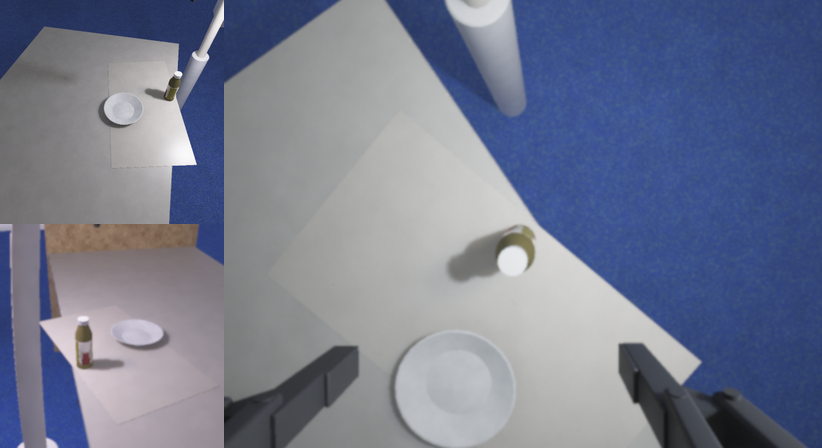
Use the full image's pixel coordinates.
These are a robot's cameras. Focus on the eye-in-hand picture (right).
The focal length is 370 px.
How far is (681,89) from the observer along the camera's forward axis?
1131mm

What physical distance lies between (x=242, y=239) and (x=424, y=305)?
28.4cm

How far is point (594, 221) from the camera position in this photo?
118.7 cm

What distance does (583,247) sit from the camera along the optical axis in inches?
47.16

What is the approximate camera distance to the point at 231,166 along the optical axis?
550 millimetres

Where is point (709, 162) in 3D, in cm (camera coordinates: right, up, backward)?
(59.0, 19.9, -115.2)

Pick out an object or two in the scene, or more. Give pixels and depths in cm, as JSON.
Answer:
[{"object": "plate", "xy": [455, 389], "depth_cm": 56.6}, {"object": "bottle", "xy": [514, 253], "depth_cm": 39.3}]

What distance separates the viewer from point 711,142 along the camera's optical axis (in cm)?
114.5

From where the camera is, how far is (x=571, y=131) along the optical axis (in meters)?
1.160

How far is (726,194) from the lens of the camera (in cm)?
116.0

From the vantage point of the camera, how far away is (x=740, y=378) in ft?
4.007

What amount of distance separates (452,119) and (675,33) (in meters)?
0.937

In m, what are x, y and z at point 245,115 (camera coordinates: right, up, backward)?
(-0.402, 0.158, -0.541)
